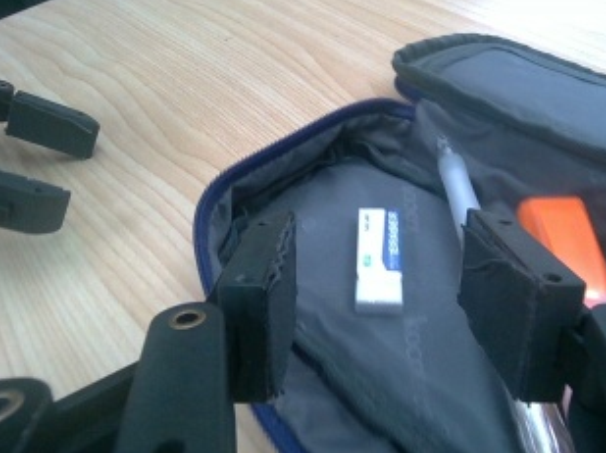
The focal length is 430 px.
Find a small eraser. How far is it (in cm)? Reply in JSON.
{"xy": [377, 295], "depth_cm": 16.3}
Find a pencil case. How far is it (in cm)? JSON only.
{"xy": [557, 130], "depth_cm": 17.2}
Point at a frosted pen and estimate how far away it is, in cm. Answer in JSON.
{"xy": [461, 197], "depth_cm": 17.7}
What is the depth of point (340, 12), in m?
0.32
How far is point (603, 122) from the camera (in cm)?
18.1
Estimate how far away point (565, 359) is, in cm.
7.0
